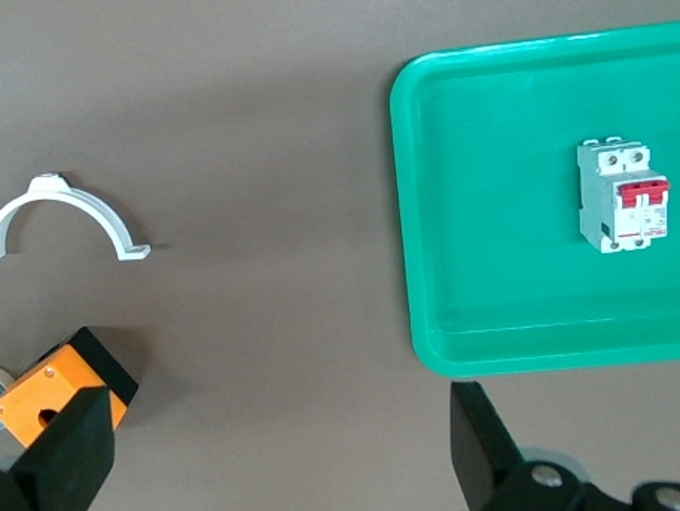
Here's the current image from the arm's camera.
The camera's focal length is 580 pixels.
> In the wrist camera's image, what's the vertical gap between the breaker and the gripper's pointing direction?
Around 24 millimetres up, I think.
> Relative to where the hand is now, is the green tray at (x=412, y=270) left or right?
Right, no doubt.
> Teleop check — nudging the hand 600 millimetres forward, would it still be short of the breaker? Write 1 for yes and 0 for no.
0
> what's the side-to-side gap from the fingers to the breaker
My estimate is 220 millimetres to the right.
